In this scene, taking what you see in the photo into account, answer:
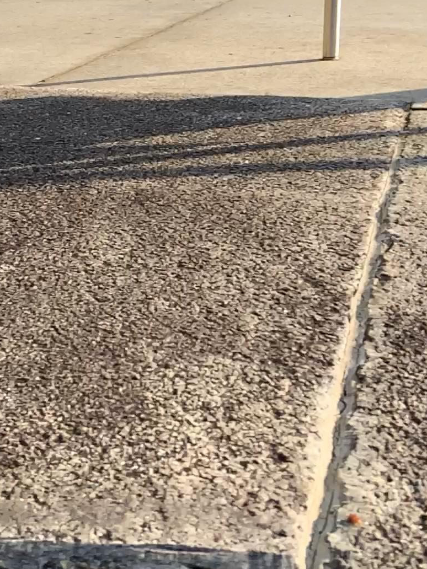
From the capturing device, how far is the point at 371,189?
117cm

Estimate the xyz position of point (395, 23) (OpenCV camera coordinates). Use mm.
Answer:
(626, -888, 2967)

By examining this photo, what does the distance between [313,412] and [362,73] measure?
5.01ft

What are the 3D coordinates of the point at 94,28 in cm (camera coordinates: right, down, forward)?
(-44, -95, 316)

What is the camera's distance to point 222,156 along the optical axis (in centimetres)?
133

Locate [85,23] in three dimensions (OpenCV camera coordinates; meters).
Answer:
(-0.49, -1.01, 3.30)

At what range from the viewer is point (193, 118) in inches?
62.5

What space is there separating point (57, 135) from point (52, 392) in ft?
2.69

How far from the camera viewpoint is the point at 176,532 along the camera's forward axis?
591mm

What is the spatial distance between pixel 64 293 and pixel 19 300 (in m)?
0.05

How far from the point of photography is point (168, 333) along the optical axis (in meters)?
0.82

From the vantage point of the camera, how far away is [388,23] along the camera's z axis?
9.76 feet

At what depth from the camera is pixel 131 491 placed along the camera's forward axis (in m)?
0.63

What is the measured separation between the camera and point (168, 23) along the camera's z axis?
326 cm

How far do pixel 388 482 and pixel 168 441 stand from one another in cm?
16

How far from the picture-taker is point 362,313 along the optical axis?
849 millimetres
